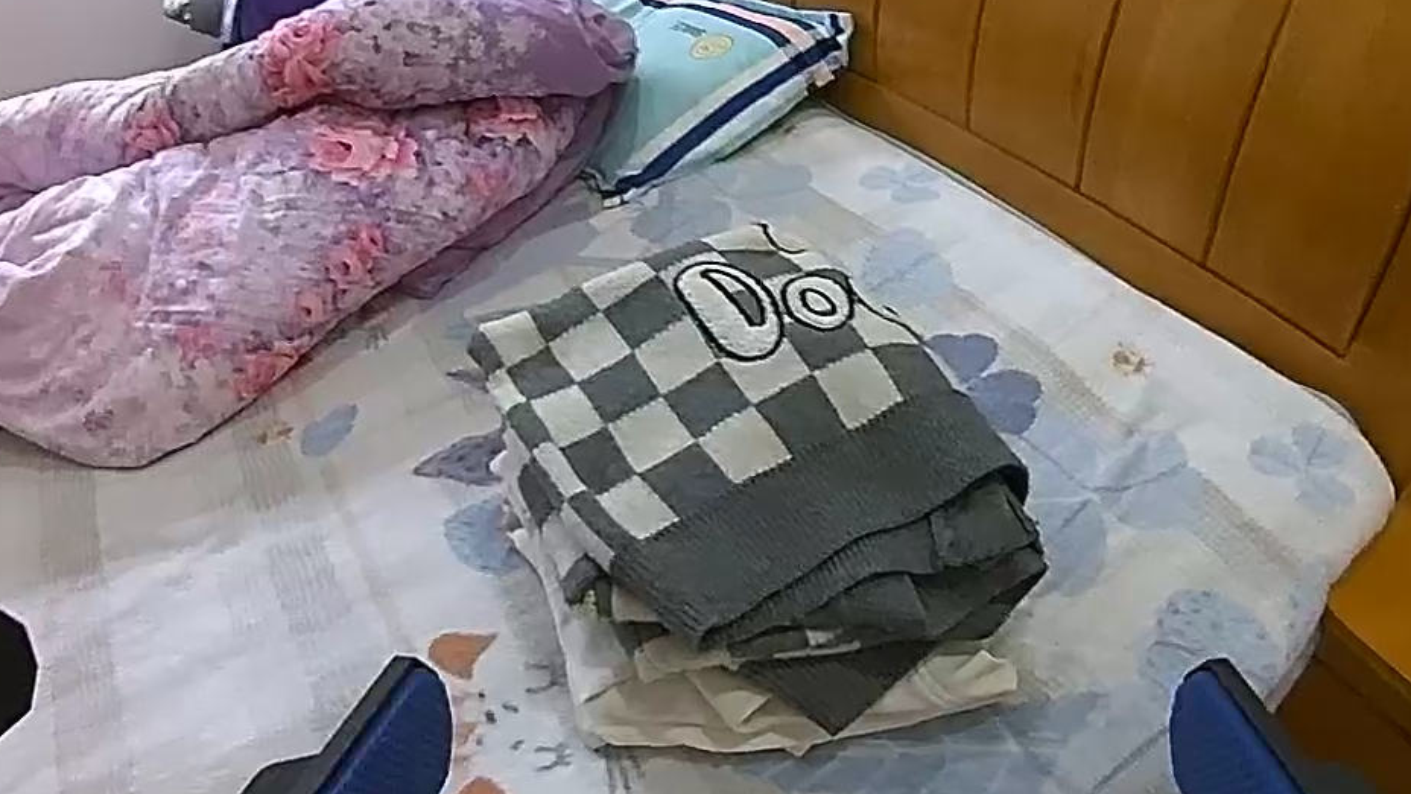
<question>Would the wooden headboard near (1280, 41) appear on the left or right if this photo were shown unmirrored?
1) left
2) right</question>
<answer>2)</answer>
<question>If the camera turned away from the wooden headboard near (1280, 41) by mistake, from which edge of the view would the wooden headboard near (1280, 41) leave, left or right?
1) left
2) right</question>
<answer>2)</answer>
